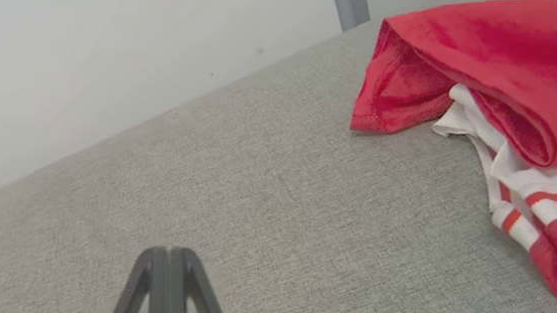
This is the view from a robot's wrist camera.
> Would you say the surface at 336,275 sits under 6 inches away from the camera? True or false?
False.
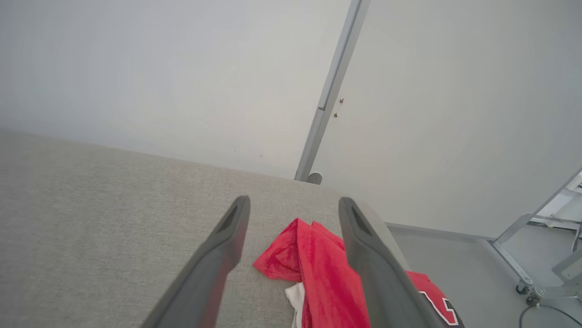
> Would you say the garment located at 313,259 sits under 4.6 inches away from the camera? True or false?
False.
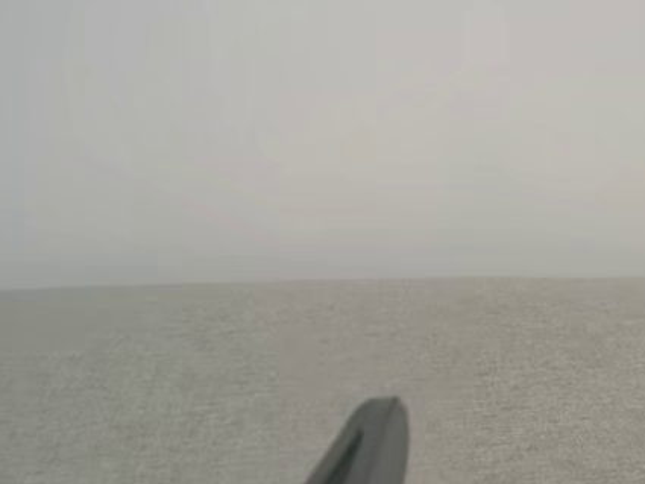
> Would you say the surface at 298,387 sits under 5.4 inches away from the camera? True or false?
False.
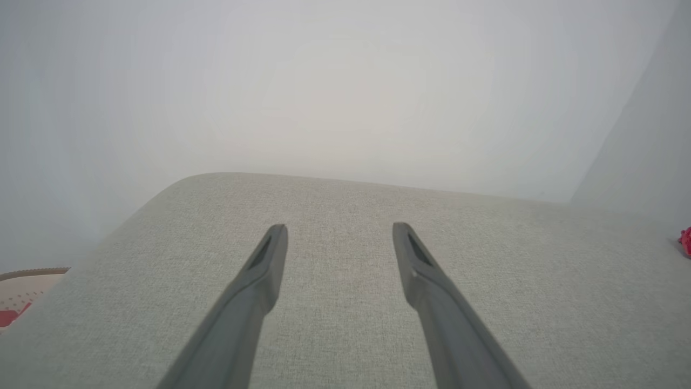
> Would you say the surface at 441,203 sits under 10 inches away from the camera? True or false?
False.
